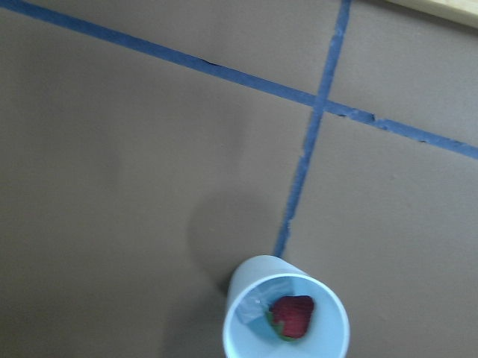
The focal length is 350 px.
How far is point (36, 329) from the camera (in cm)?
28.0
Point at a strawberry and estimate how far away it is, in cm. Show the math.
Position in the image: (289, 315)
Opposite edges: (290, 296), (290, 340)
Span in the image = 340 - 296 = 44 px
True span ≈ 3.2 cm
Distance = focal length * true span / span in the image = 350 * 3.2 / 44 = 25.5 cm
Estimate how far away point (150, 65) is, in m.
0.277
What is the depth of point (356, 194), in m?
0.298
